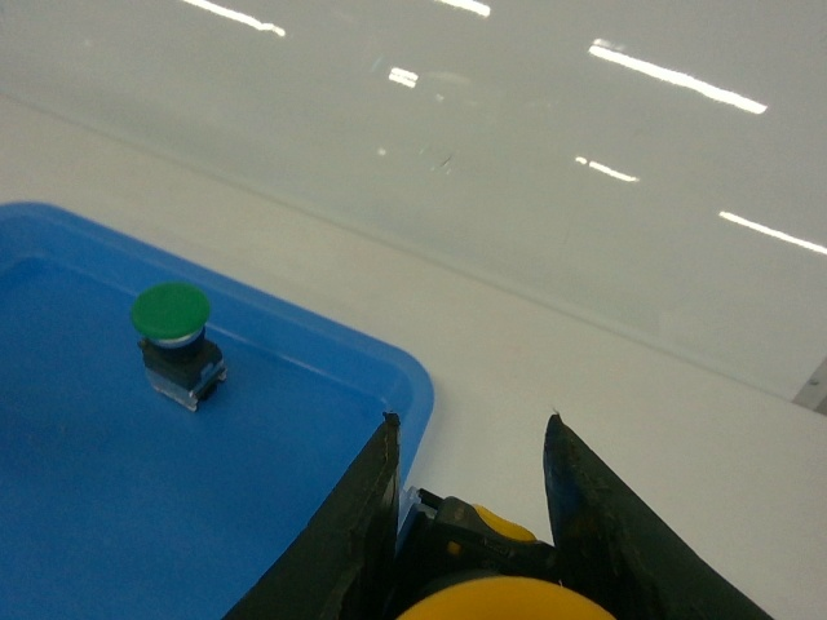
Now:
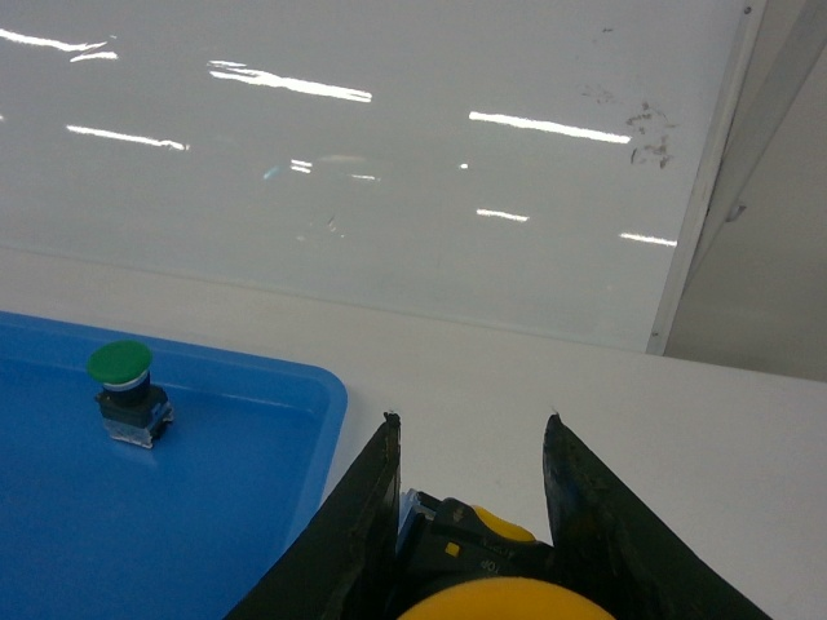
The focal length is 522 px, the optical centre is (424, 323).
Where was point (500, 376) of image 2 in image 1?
[613, 396]
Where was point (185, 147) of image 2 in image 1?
[287, 35]
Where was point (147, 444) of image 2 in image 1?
[191, 406]
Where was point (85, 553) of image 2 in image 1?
[102, 531]
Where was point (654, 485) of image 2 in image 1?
[788, 588]
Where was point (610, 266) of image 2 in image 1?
[782, 286]
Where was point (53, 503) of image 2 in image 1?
[78, 456]
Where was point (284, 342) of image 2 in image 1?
[365, 302]
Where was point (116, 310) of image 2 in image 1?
[184, 224]
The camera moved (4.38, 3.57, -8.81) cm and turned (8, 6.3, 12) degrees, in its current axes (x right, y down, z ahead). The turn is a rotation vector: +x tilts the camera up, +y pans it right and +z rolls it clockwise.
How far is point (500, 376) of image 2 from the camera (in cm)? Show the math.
Match in image 1: (613, 396)
Lens distortion: small
Without the rotation = (613, 396) rotated by (-8, -6.3, -12) degrees = (573, 433)
Shift in x = 573 - 500 = 73 px
Pixels from centre = 573 - 424 = 149 px
Depth = (focal length * move right - pixels from centre * move ahead) / shift = (522 * 4.38 - 149 * (-8.81)) / 73 = (2286.36 - (-1312.69)) / 73 = 3599.05 / 73 = 49.3 cm
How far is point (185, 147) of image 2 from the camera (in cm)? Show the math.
Match in image 1: (287, 35)
Lens distortion: small
Without the rotation = (287, 35) rotated by (-8, -6.3, -12) degrees = (185, 153)
Shift in y = 153 - 147 = 6 px, too small to triangulate
Depth by eye ~ 51.6 cm
